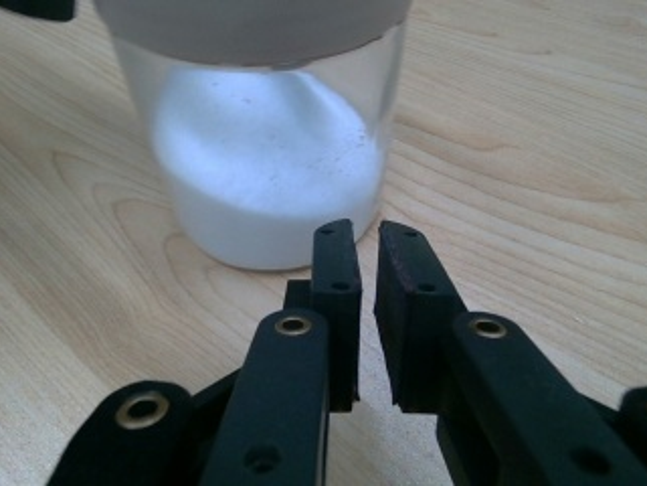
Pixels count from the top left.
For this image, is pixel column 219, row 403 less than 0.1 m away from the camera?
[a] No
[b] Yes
[b] Yes
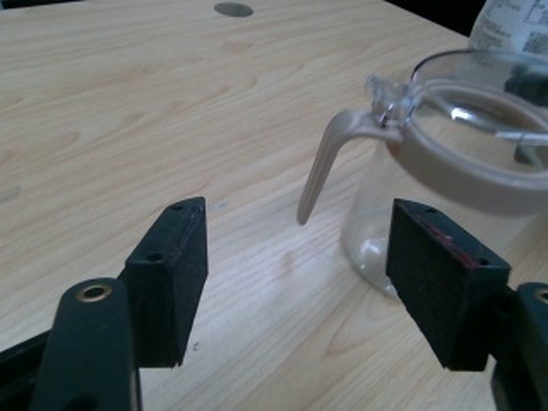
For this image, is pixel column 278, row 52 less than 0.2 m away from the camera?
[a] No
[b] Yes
[a] No
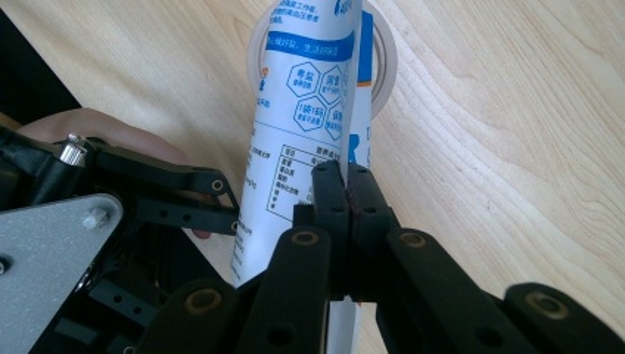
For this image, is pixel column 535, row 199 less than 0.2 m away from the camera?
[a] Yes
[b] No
[b] No
